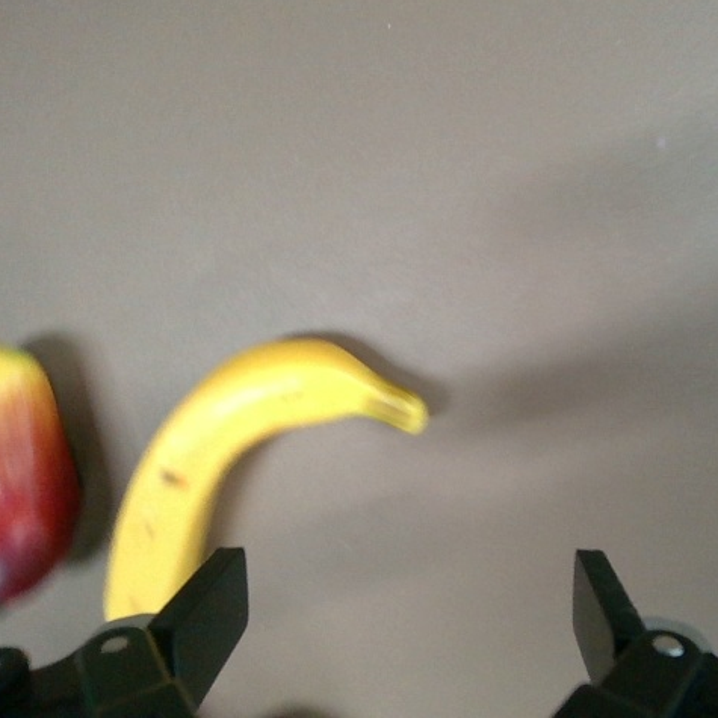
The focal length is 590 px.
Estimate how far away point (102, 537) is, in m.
0.301
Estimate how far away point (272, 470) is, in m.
0.285
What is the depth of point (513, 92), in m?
0.249
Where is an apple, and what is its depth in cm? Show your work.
Position in the image: (20, 498)
Edges: (18, 349), (18, 594)
Span in pixels = 594 − 349 = 245 px
Physical span ≈ 11.1 cm
Depth = focal length × physical span ÷ span in pixels = 590 × 11.1 ÷ 245 = 26.7 cm
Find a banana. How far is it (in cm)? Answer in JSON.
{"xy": [278, 386], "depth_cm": 24.3}
